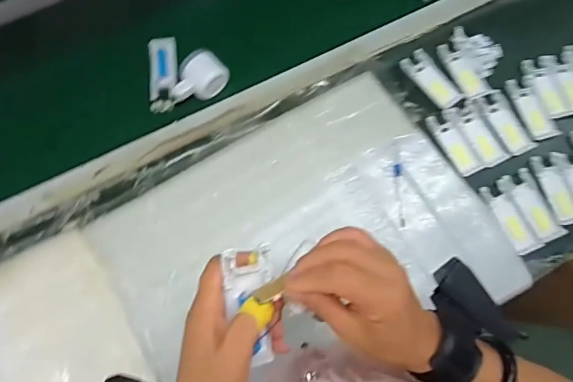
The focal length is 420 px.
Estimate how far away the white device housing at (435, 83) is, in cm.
67.1
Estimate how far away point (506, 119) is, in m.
0.64
